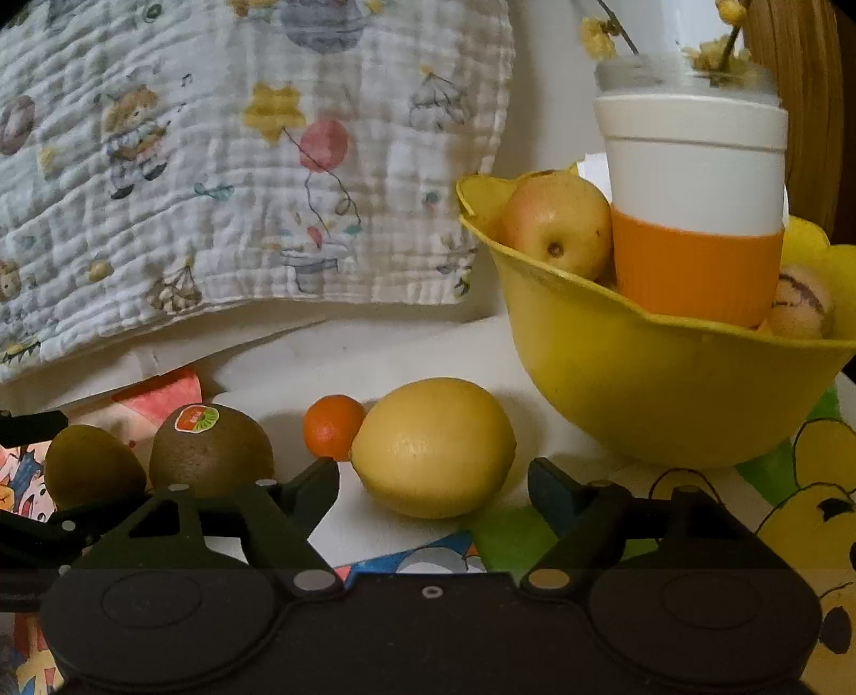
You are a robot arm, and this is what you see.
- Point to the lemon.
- <434, 447>
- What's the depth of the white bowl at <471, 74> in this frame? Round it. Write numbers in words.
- not in view
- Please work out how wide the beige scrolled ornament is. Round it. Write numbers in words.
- beige scrolled ornament not found
